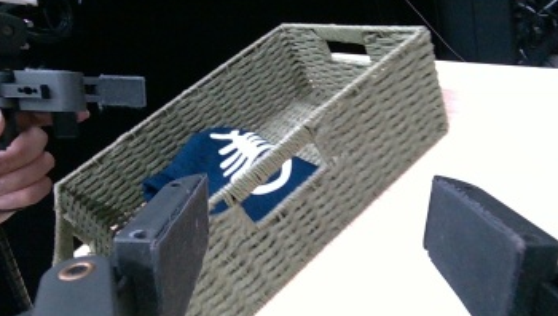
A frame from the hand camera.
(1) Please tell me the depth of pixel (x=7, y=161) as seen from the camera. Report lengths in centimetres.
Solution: 25.5 centimetres
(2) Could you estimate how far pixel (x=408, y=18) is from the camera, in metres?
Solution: 1.390 metres
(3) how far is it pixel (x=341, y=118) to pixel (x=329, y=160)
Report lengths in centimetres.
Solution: 3.7 centimetres
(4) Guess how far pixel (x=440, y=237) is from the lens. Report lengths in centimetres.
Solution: 9.3 centimetres
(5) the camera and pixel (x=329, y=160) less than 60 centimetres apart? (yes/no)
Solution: Yes
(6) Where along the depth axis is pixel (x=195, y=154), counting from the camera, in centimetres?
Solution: 43.7 centimetres
